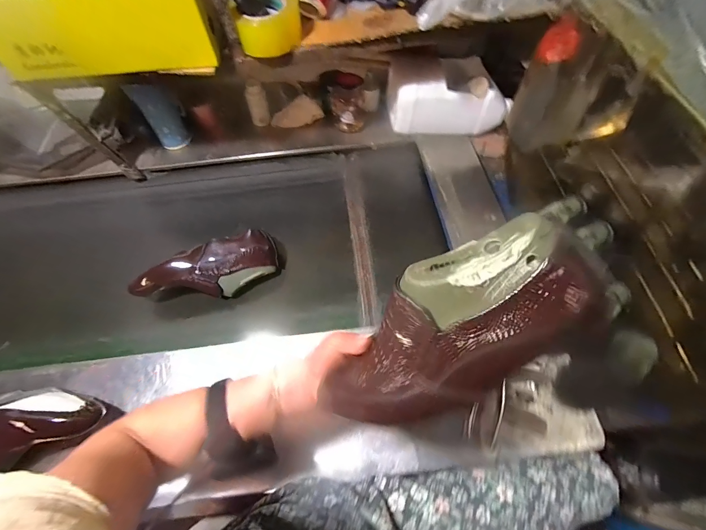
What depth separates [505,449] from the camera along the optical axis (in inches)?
18.94

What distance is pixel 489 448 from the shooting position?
485 millimetres

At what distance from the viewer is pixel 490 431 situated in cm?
49.3

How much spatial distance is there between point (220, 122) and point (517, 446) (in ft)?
3.127

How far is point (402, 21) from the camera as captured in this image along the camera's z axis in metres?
0.621

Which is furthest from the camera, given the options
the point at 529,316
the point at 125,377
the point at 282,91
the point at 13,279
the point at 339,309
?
the point at 13,279

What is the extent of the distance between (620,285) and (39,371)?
983 mm

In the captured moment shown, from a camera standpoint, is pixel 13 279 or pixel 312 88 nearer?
pixel 312 88

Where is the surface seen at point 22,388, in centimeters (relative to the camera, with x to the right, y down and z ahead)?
(-53.7, 20.1, 53.6)

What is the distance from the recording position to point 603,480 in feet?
1.454

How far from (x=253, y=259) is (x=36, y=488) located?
1.628 feet

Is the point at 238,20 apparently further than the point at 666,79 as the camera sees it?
Yes

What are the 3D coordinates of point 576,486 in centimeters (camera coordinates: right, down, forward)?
(29.5, 29.2, 43.4)

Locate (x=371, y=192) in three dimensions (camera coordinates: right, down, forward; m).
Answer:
(0.048, -0.185, 0.842)

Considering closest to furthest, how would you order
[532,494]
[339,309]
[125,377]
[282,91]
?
1. [532,494]
2. [125,377]
3. [339,309]
4. [282,91]

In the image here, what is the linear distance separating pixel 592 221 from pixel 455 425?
504 millimetres

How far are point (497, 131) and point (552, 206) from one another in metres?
0.273

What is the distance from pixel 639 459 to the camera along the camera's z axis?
85.2 centimetres

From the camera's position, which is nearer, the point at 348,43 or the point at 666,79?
the point at 666,79

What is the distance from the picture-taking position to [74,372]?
55.6 centimetres

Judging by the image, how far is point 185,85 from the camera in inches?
31.19

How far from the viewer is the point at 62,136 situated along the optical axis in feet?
2.935

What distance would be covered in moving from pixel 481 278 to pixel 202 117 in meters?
0.871
